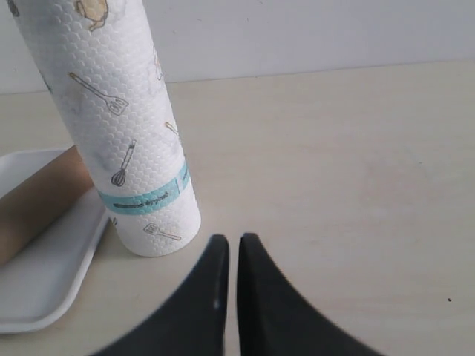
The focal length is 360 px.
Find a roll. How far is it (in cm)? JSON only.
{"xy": [91, 47], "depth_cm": 22.6}
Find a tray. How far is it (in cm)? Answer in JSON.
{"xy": [41, 279], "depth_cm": 33.6}
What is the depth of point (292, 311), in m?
0.07
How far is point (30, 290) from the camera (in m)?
0.33
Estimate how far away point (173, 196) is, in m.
0.32
